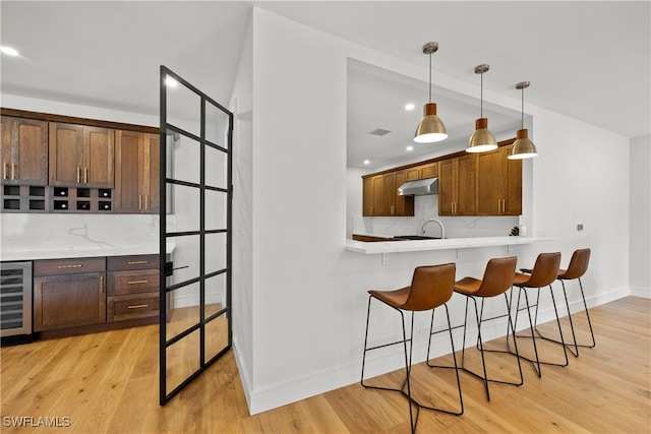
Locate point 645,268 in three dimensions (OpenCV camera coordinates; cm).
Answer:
(522, 85, 473)

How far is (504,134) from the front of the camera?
4.43 metres

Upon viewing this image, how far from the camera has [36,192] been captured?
10.9 feet

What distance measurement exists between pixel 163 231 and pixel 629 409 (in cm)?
345

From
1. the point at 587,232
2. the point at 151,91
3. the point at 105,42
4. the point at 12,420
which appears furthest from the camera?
the point at 587,232

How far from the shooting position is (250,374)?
203cm

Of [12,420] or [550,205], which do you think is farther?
[550,205]

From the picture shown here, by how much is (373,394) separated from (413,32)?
2.75 meters

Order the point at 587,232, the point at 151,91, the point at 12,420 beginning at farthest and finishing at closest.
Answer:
the point at 587,232 → the point at 151,91 → the point at 12,420

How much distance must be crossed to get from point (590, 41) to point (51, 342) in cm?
566

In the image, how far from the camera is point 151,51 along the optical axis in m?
2.46

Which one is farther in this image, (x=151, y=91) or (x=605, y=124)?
(x=605, y=124)

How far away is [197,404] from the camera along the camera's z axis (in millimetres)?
2035

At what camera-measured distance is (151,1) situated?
1.91 metres

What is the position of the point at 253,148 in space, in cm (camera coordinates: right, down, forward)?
(-49, -46, 196)

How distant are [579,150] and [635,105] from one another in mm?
712

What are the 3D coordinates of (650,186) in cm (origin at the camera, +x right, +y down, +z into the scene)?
(518, -49, 463)

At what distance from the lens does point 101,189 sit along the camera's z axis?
3572 millimetres

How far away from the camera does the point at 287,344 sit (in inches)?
81.0

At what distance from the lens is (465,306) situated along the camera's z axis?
2.92 meters

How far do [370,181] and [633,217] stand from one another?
15.4ft

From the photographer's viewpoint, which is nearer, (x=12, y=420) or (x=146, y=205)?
(x=12, y=420)

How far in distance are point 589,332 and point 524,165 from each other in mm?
2087
